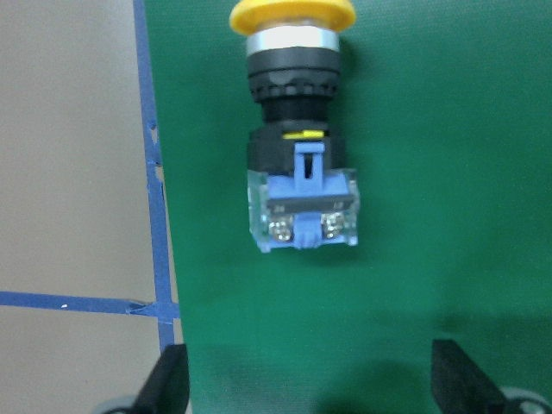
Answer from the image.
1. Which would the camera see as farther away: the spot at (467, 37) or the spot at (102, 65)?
The spot at (102, 65), by depth.
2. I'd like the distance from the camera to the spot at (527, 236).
The depth is 14.0cm.
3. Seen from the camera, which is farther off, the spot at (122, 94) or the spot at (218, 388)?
The spot at (122, 94) is further.
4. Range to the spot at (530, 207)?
I'd estimate 13.9cm.
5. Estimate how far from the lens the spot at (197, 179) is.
Somewhere near 15.5cm.
